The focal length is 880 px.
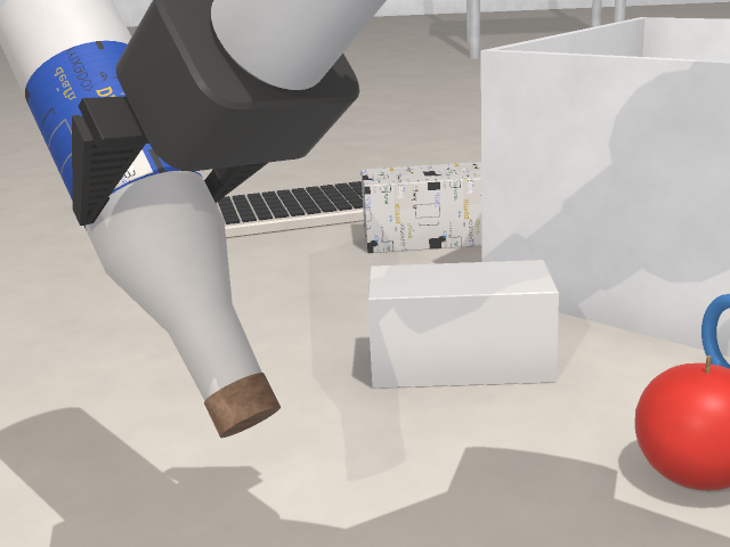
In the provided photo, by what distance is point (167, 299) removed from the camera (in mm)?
393

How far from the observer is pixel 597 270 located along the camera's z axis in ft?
2.372

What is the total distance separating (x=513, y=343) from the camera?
63.3 centimetres

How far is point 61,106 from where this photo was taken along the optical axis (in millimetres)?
407

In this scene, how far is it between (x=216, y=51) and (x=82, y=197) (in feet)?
0.313

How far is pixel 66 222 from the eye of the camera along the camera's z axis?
1.096 meters

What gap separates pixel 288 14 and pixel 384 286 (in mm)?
358

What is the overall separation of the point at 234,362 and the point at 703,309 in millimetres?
424

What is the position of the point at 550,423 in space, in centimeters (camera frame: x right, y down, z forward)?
(12.5, 10.1, 59.1)

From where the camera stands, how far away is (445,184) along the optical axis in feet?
2.980

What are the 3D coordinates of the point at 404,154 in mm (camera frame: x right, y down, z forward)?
(61, -184, 1350)

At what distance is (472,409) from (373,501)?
0.124 meters

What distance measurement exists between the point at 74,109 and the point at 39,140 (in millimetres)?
1282

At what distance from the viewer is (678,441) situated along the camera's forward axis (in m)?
0.484

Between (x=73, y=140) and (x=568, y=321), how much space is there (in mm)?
498

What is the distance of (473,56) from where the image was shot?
235.6 centimetres

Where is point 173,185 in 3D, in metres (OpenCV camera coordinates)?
(-0.087, -0.040, 0.399)

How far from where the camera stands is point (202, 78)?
1.021 ft
